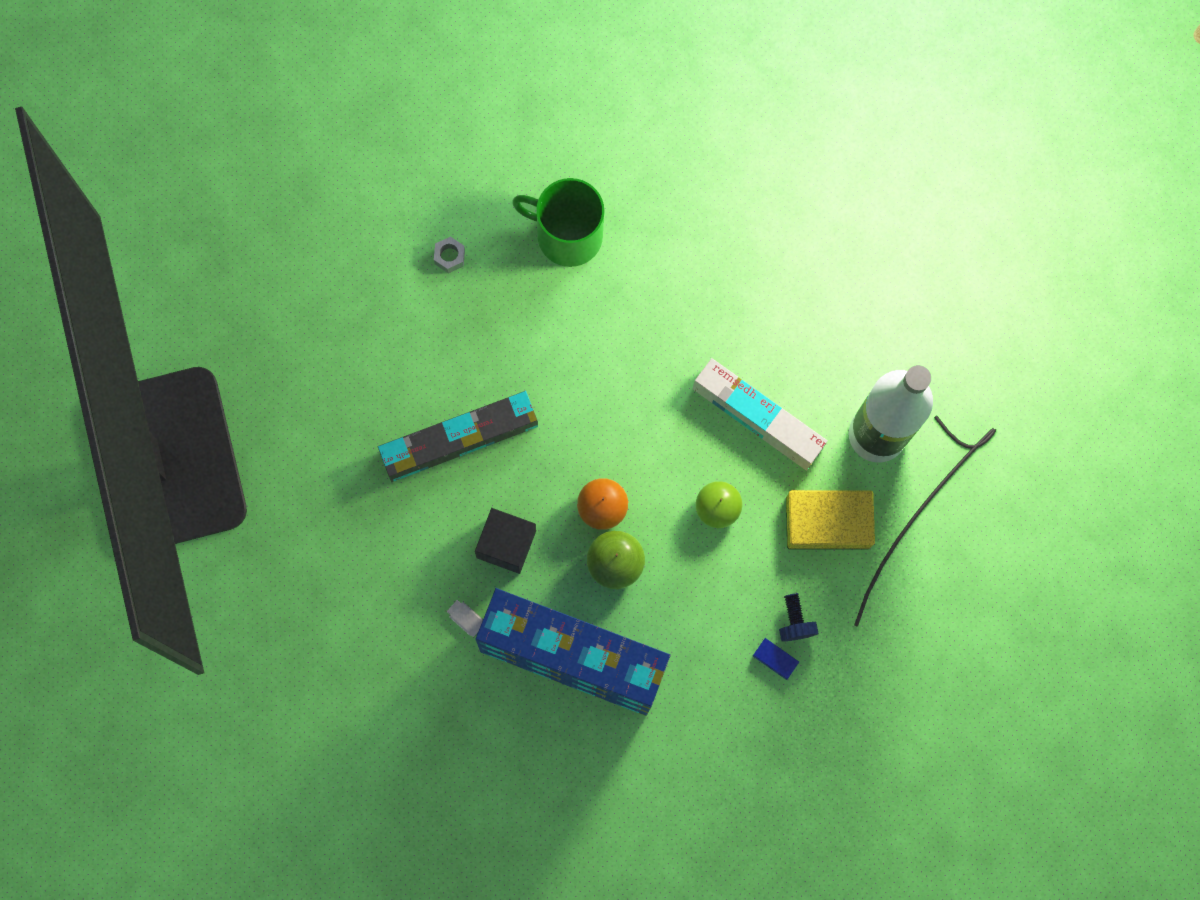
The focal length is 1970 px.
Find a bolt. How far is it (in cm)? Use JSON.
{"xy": [796, 621], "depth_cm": 247.6}
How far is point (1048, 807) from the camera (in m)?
2.464
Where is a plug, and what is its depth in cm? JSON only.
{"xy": [465, 618], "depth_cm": 249.0}
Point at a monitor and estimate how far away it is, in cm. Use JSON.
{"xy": [120, 425], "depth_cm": 221.3}
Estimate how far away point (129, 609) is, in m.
2.005
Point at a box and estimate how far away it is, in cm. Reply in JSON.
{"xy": [571, 652], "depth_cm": 234.2}
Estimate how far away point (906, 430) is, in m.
2.369
